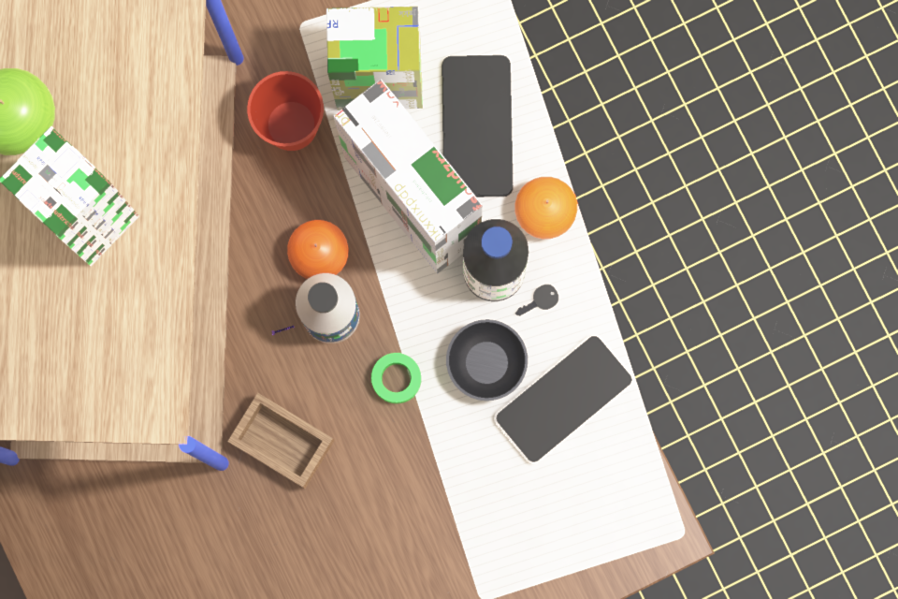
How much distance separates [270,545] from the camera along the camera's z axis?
2450mm

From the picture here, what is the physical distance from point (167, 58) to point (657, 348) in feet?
3.522

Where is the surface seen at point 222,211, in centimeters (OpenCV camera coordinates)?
(-24.4, -9.4, 248.6)

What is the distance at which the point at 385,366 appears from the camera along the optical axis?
2.455m

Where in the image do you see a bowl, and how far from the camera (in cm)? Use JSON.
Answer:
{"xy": [486, 359], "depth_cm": 247.0}

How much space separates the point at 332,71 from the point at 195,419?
0.409 meters

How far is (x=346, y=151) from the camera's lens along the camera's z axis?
7.958 ft

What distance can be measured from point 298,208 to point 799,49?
0.930 meters

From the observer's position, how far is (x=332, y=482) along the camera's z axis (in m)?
2.459

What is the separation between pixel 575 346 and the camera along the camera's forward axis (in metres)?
2.468

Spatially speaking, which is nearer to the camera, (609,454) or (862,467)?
(609,454)

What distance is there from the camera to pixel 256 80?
8.251ft

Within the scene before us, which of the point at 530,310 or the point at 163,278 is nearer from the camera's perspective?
the point at 163,278

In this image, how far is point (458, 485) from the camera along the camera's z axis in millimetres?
2457

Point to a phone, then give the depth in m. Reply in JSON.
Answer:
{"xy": [563, 399], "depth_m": 2.460}

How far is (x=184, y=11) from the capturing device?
2.210 m

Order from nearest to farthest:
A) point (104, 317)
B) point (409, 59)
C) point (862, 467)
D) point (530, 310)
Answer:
point (104, 317), point (409, 59), point (530, 310), point (862, 467)

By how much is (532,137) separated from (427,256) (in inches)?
7.11

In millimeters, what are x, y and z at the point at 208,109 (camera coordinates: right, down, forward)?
(-260, -206, 2501)
